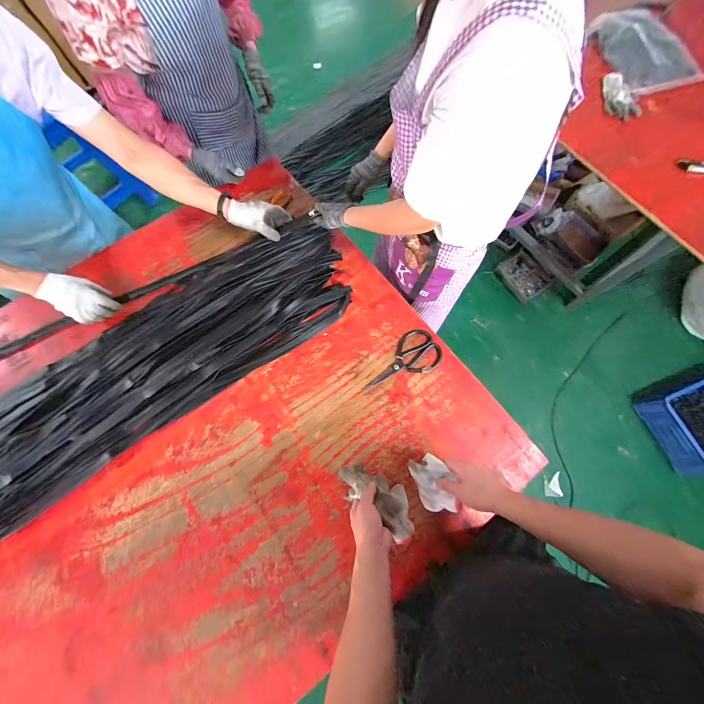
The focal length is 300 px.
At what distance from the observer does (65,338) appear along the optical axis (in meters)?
0.819

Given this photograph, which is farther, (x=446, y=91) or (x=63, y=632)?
(x=63, y=632)

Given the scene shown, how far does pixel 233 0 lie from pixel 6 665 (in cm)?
166.5

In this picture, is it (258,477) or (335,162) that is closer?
(258,477)

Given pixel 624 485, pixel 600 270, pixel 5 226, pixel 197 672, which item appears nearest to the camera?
pixel 197 672

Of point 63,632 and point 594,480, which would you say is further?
point 594,480

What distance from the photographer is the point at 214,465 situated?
72.0cm

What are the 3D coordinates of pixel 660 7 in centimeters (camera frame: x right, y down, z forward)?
(140.7, -157.0, 137.3)

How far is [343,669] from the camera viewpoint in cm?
41.5

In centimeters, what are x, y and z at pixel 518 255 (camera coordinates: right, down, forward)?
(92.6, -53.3, 167.1)

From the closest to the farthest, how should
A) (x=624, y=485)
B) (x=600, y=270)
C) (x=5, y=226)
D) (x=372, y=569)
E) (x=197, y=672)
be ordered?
(x=372, y=569) → (x=197, y=672) → (x=5, y=226) → (x=624, y=485) → (x=600, y=270)

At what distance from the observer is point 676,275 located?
149.0 cm

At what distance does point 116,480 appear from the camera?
719mm

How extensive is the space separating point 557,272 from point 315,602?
1800 mm

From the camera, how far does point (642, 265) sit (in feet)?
5.278

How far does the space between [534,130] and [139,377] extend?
94.5 cm

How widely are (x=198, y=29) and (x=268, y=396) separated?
35.20 inches

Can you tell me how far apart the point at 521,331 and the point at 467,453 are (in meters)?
1.154

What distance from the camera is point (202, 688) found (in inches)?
23.27

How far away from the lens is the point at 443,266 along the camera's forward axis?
2.373 feet

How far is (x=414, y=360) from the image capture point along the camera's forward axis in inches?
31.16

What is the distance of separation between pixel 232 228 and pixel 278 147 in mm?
1538

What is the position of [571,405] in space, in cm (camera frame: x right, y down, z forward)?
(107.0, 26.1, 146.9)
